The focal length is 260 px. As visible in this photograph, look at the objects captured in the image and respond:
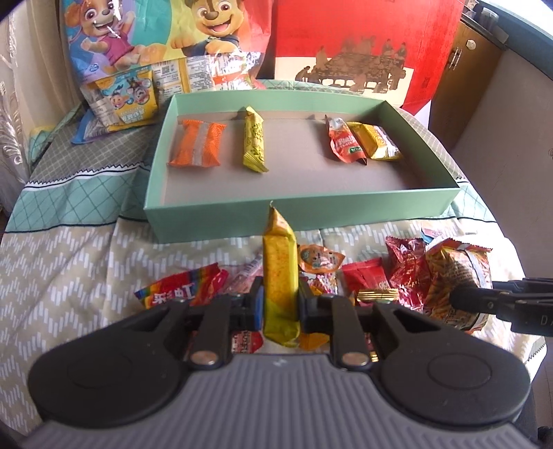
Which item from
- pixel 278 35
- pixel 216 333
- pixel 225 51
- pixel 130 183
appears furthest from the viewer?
pixel 278 35

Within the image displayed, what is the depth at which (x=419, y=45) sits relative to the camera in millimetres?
441

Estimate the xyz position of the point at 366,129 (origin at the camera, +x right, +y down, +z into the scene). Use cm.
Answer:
(15.0, -15.7, 39.9)

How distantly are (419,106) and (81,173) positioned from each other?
0.851m

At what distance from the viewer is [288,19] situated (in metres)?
0.370

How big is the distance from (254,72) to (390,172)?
11.30 inches

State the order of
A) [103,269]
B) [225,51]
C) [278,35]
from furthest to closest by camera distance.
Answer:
[278,35] → [225,51] → [103,269]

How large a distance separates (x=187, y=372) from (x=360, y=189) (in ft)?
1.061

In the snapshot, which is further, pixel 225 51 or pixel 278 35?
pixel 278 35

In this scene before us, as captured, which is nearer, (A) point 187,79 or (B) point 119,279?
(B) point 119,279

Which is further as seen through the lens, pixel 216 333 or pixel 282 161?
pixel 282 161

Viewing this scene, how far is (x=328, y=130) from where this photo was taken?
0.410 meters

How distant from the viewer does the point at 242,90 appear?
0.367m

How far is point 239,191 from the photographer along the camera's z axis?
0.309 m

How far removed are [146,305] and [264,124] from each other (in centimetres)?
32.8

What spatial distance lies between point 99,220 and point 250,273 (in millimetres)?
204

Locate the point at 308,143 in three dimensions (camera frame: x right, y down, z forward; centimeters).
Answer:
(4.7, -12.1, 38.5)

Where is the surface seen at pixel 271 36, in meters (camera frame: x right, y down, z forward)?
(-0.014, -0.354, 0.399)

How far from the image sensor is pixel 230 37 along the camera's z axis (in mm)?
333

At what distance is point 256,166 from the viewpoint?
32.3cm

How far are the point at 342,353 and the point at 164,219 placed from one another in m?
0.208

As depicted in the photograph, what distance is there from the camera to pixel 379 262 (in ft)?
0.865

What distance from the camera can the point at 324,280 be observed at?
0.244m
